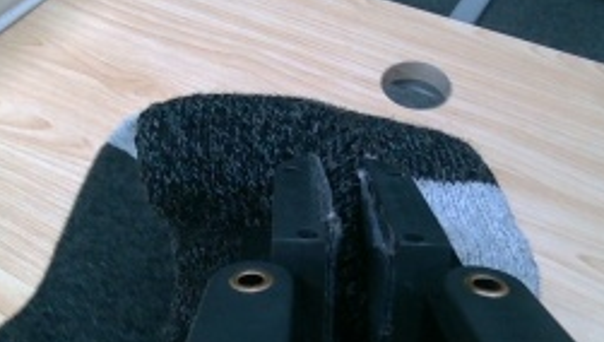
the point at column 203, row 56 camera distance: 15.4 inches
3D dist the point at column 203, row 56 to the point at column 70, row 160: 4.8 inches
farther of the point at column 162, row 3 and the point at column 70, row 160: The point at column 162, row 3
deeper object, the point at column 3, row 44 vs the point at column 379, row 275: The point at column 3, row 44
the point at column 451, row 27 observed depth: 16.3 inches
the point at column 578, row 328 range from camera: 10.5 inches
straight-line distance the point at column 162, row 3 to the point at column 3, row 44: 5.0 inches
